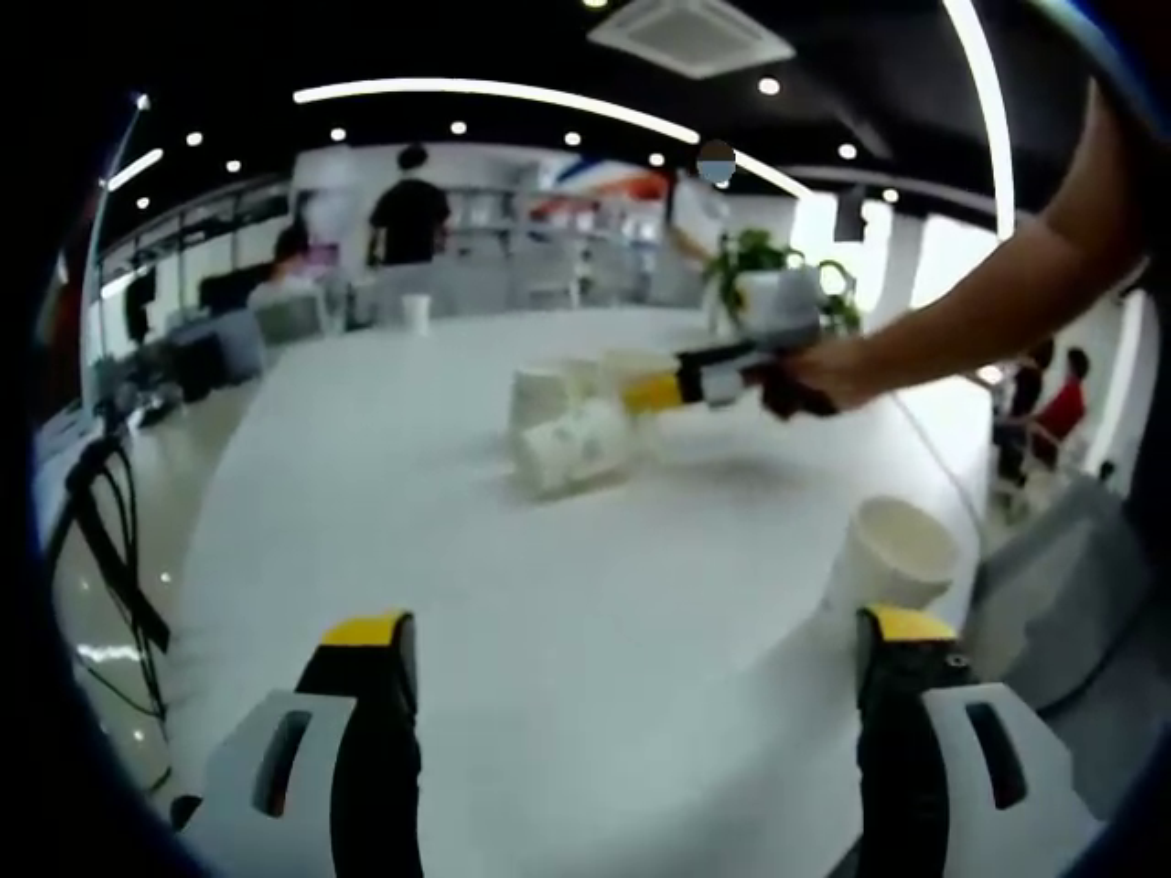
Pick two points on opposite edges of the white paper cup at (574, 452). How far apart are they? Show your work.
Real span ≈ 5.6 cm
Endpoints: (562, 417), (585, 481)
Apparent span = √((585 − 562)² + (481 − 417)²) = 68 px
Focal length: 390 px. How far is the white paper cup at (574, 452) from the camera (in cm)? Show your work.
Depth = focal length × real span ÷ apparent span = 390 × 5.6 ÷ 68 = 32.1 cm
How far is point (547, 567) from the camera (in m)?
0.254
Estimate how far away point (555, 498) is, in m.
0.324
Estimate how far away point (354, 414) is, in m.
0.420
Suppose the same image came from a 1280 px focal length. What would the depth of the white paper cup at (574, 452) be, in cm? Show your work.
Depth = focal length × real span ÷ apparent span = 1280 × 5.6 ÷ 68 = 105.4 cm
